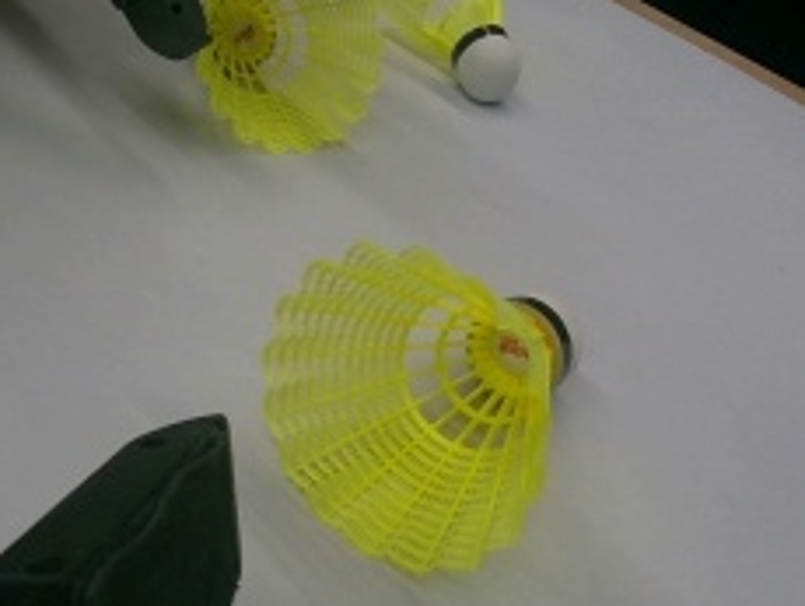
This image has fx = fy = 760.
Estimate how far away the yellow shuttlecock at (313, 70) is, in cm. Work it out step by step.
True size ≈ 6.1 cm
Edges: (197, 70), (379, 70)
Size in the image = 379 − 197 = 182 px
Depth = focal length × true size / size in the image = 760 × 6.1 / 182 = 25.5 cm
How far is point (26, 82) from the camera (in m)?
0.254
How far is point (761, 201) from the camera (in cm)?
32.4
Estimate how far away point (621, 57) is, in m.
0.411
